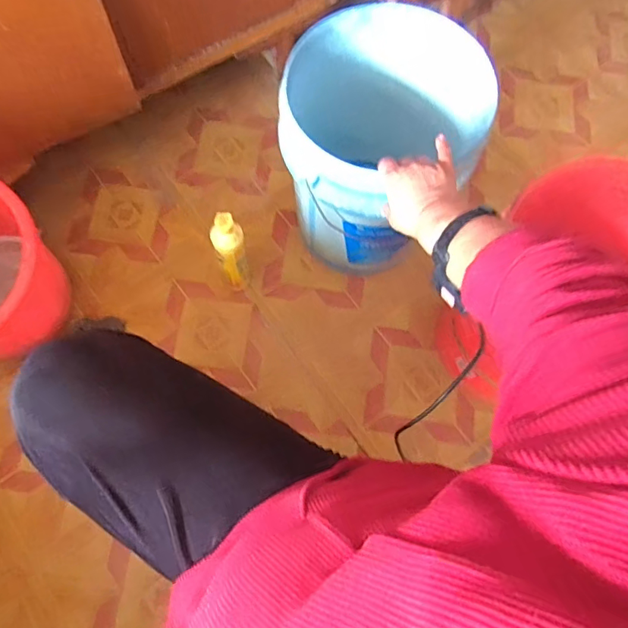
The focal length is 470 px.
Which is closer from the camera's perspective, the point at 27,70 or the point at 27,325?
the point at 27,70

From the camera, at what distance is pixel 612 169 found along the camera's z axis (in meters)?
0.702

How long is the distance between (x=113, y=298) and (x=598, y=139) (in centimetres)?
121.9

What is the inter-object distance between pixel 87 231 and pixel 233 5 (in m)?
0.552

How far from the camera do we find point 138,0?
77.2 centimetres

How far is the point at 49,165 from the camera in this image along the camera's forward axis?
103.0 centimetres

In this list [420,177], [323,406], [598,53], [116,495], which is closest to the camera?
[116,495]

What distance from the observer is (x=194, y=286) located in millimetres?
1013

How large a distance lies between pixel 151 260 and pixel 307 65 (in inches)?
20.21

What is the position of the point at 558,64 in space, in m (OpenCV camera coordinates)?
(0.639, -0.653, 1.291)

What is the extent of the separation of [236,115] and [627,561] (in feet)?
3.826

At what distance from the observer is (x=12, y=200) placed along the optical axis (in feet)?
2.423

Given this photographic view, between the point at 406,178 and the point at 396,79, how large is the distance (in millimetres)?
329

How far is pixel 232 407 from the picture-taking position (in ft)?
1.647

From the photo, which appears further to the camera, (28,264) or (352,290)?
(352,290)

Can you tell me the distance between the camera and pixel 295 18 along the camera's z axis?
1027 mm

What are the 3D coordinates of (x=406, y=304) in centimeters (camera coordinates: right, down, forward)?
(19.5, -2.0, 101.5)

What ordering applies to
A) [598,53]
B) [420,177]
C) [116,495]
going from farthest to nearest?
[598,53] → [420,177] → [116,495]

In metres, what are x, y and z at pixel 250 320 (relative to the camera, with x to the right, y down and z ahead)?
(-0.134, 0.015, 0.985)

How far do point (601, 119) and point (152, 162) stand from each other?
3.665ft

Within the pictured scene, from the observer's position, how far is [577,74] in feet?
4.161

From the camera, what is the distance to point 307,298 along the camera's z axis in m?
1.019

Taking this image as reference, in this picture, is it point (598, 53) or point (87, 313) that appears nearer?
point (87, 313)
